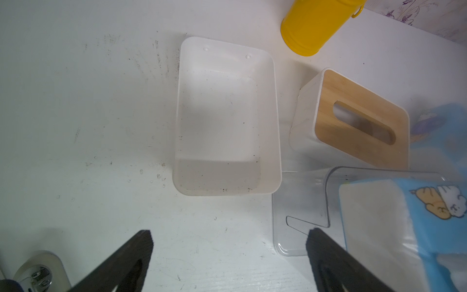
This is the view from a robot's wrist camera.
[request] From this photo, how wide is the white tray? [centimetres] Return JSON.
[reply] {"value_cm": 14.2}
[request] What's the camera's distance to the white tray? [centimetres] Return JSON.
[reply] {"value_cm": 24.6}
